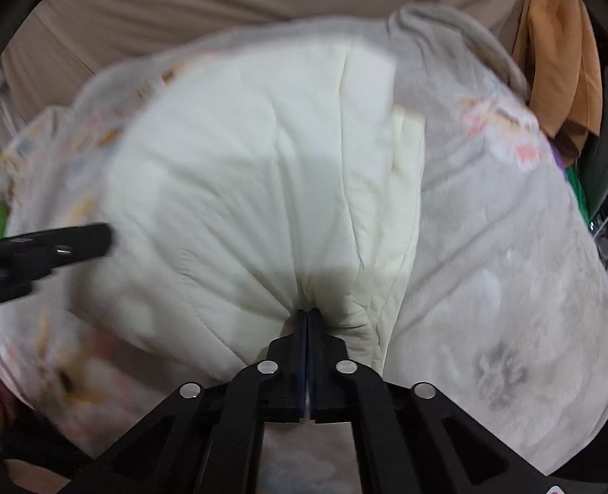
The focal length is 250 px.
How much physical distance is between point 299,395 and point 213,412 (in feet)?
0.09

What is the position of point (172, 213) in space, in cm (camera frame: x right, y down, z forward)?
(-6.6, -1.7, 11.3)

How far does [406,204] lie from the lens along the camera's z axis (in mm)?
136

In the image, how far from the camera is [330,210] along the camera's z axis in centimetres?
11.1

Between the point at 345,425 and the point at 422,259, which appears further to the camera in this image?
the point at 422,259

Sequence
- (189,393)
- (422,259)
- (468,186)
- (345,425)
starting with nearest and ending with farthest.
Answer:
1. (189,393)
2. (345,425)
3. (422,259)
4. (468,186)

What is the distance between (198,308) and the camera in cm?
10.8

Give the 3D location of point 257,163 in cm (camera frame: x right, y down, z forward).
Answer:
(-2.3, -4.1, 11.7)

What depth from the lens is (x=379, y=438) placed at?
4.4 centimetres

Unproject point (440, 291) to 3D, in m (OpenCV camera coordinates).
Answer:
(0.109, 0.035, 0.177)

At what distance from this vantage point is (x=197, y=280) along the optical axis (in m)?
0.11

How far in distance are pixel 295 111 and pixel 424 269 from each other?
0.501 ft

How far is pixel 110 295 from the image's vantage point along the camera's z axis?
10.7 cm

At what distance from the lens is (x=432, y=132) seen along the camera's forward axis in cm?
26.9

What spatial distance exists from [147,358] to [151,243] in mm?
126

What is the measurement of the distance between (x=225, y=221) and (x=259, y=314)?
0.05 metres

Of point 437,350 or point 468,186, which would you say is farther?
point 468,186

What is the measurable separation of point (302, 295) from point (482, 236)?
19.3cm

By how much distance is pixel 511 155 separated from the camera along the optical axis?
9.78 inches

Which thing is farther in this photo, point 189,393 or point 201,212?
point 201,212

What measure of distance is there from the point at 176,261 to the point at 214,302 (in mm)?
27

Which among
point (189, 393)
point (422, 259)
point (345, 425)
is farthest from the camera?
point (422, 259)

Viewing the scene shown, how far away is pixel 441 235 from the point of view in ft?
0.66
